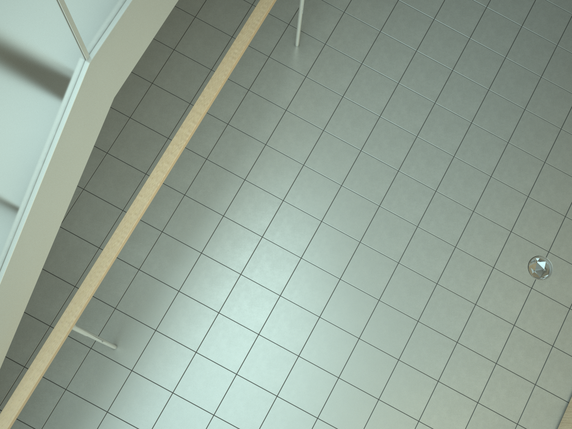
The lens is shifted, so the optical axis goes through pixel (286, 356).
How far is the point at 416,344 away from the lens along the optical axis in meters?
3.43

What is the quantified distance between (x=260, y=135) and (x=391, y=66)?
1.19 m

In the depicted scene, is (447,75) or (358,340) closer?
(358,340)

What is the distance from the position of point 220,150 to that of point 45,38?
6.69ft

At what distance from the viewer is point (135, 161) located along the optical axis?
347 centimetres

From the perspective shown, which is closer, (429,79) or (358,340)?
(358,340)

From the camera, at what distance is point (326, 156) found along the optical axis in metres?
3.58

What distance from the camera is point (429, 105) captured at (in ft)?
12.1

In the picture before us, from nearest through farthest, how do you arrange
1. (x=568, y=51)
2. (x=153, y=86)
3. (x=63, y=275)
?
(x=63, y=275), (x=153, y=86), (x=568, y=51)

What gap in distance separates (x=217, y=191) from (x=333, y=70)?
52.7 inches

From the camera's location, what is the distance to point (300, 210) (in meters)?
3.51

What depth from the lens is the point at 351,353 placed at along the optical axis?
11.1 ft

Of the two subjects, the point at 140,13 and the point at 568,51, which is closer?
the point at 140,13

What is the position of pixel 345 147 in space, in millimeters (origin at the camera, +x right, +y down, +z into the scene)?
(450, -1585, 3593)

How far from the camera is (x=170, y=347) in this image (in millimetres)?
3319

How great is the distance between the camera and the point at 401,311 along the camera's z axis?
11.3 feet

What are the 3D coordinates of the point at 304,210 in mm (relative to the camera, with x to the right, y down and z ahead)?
(134, -1077, 3508)

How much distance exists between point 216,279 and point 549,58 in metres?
3.22

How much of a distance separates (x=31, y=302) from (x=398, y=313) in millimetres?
2594

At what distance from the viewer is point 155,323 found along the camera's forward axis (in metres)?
3.33

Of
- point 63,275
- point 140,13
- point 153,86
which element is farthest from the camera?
point 153,86

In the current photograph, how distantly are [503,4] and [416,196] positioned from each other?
1.83 meters

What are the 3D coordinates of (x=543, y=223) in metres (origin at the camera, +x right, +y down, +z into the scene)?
(1.96, -1.02, 3.62)
